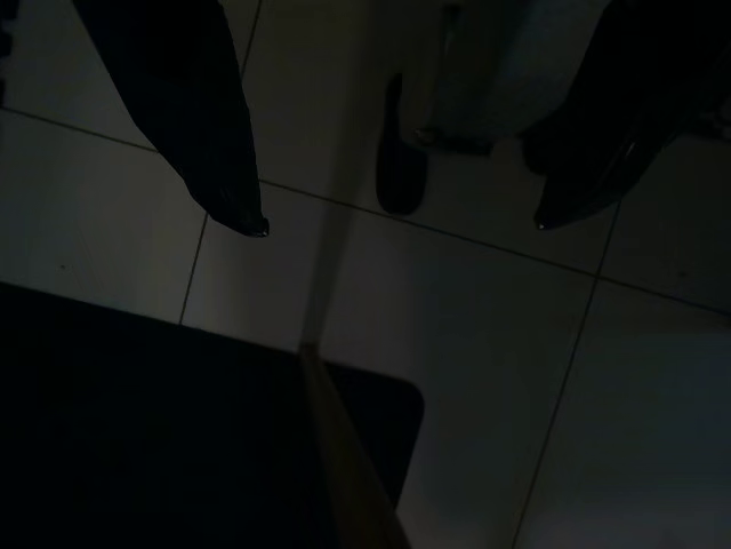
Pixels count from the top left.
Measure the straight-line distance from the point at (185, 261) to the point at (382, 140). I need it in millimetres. approx 325 millimetres
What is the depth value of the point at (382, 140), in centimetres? Around 63.0 centimetres.
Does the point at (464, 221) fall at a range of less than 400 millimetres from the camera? No.
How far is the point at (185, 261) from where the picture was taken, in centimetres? 64.0 centimetres from the camera.
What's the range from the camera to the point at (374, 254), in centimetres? It's 64.6 centimetres away.
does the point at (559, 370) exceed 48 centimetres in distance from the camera Yes.
